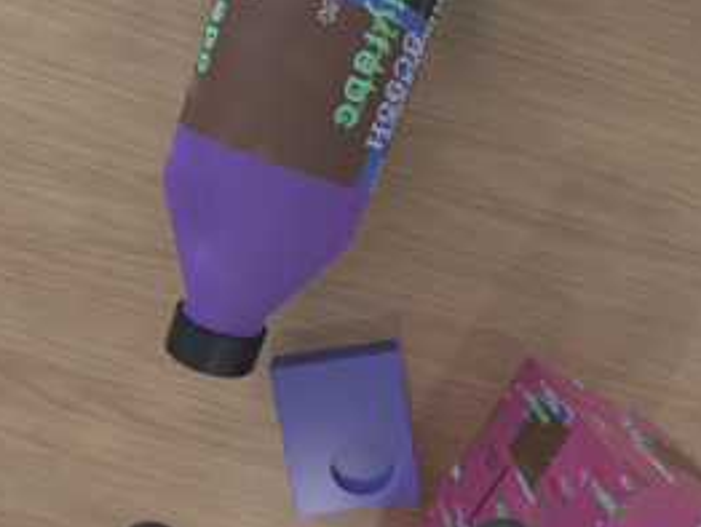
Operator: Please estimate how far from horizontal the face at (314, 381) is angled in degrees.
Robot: 0
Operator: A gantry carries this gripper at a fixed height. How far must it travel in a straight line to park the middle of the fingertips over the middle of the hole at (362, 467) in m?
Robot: 0.05
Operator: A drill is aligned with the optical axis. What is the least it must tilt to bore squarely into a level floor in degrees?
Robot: 13
